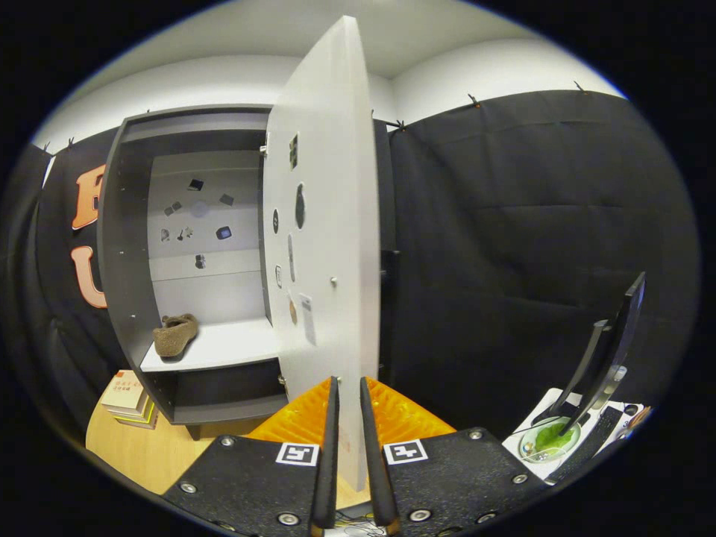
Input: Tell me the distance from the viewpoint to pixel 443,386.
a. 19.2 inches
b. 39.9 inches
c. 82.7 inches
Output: b
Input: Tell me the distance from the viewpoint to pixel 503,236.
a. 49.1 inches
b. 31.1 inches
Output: b
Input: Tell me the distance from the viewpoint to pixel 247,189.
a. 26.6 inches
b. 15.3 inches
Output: a
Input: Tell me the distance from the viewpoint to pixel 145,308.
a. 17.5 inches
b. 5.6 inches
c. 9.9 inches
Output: a
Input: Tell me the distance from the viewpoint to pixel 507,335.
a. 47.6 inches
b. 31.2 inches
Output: b
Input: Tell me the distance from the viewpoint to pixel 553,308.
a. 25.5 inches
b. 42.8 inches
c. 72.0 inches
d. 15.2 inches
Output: a
